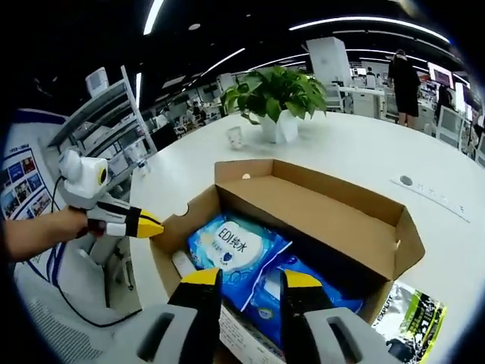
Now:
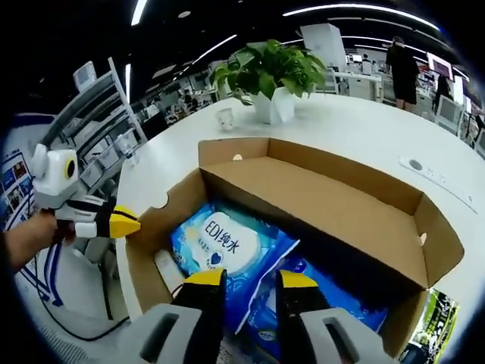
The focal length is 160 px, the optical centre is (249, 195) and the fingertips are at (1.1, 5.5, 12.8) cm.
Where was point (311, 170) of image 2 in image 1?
[308, 188]
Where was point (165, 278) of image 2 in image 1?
[182, 274]
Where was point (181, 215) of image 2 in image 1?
[198, 223]
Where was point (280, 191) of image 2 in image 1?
[279, 206]
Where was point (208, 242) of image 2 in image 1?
[220, 244]
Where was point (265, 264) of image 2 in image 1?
[265, 259]
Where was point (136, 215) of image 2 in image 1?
[159, 220]
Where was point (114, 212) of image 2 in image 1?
[140, 216]
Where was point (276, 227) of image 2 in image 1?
[275, 232]
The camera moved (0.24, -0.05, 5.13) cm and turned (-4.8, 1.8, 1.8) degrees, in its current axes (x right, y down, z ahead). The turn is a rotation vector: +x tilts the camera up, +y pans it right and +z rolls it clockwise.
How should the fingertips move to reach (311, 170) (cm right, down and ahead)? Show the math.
Same point in image 1: (308, 188)
Lens distortion: small
Corrected for the turn = (308, 188) rotated by (4.8, -1.8, -1.8) degrees = (302, 173)
Parallax in x = 302 - 311 = -9 px, too small to triangulate
Depth ≈ 25.5 cm
Right of the camera ≈ 10.6 cm
Down from the camera ≈ -4.2 cm
From the fingertips = (right, down, depth) - fingertips = (10.6, -4.2, 25.5) - (1.1, 5.5, 12.8) = (9.5, -9.7, 12.7) cm
Between the fingers? no
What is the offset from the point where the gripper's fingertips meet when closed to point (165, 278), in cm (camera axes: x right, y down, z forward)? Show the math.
Same point in image 1: (182, 274)
Lens distortion: too large to triangulate
Depth ≈ 17.4 cm
Right of the camera ≈ -11.3 cm
Down from the camera ≈ 11.3 cm
From the fingertips = (right, down, depth) - fingertips = (-11.3, 11.3, 17.4) - (1.1, 5.5, 12.8) = (-12.4, 5.8, 4.6) cm
Between the fingers? no
